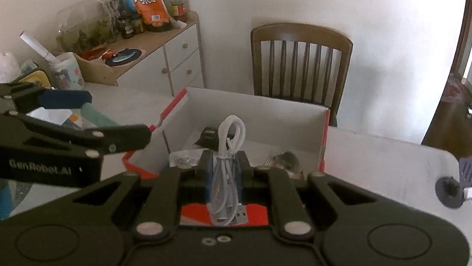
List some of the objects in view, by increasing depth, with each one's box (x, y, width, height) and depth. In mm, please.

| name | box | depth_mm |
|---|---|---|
| white plastic bag | [169, 149, 39, 18] | 388 |
| red and white box | [123, 88, 206, 137] | 453 |
| wooden chair | [251, 23, 102, 103] | 1041 |
| white wooden cabinet | [117, 24, 87, 71] | 1067 |

